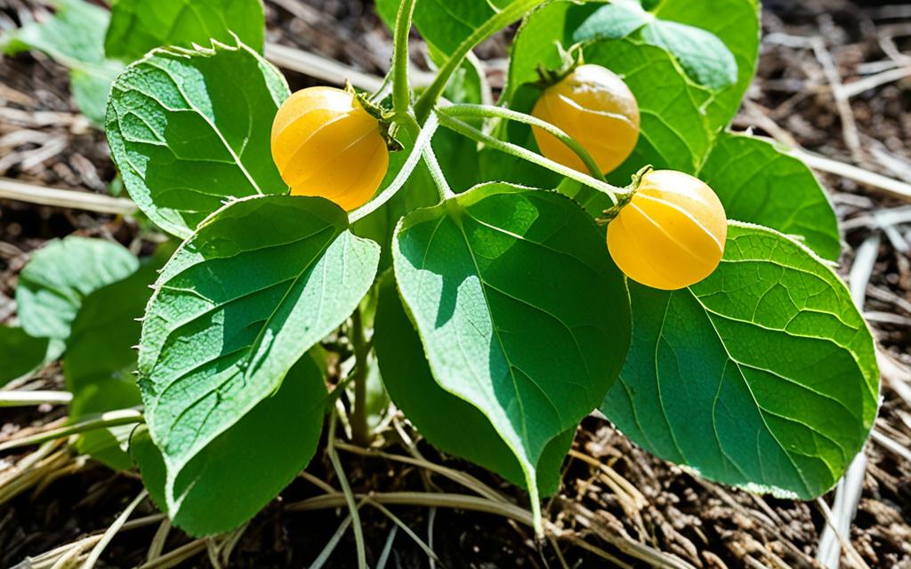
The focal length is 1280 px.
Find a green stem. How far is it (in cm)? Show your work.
Position in the image: (534, 158)
Opposite edges: (438, 116), (624, 196)
Span in the image = √((624 − 438)² + (196 − 116)²) = 202 px
True span ≈ 3.4 cm
Depth = focal length × true span ÷ span in the image = 1280 × 3.4 ÷ 202 = 21.5 cm
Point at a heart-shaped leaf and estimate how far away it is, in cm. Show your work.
Position in the image: (516, 308)
Opposite edges: (463, 194), (568, 428)
Span in the image = √((568 − 463)² + (428 − 194)²) = 256 px
True span ≈ 4.2 cm
Depth = focal length × true span ÷ span in the image = 1280 × 4.2 ÷ 256 = 21.0 cm
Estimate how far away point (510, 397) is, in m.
0.20
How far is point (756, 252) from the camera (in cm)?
23.4
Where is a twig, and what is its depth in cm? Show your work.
Position in the image: (346, 493)
Opposite edges: (334, 410), (366, 568)
Span in the image = √((366 − 334)² + (568 − 410)²) = 161 px
True span ≈ 3.4 cm
Depth = focal length × true span ÷ span in the image = 1280 × 3.4 ÷ 161 = 27.0 cm
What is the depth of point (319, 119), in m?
0.21
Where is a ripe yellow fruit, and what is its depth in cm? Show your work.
Position in the image: (329, 147)
Opposite edges: (287, 100), (373, 195)
Span in the image = √((373 − 287)² + (195 − 100)²) = 128 px
True span ≈ 2.1 cm
Depth = focal length × true span ÷ span in the image = 1280 × 2.1 ÷ 128 = 21.0 cm
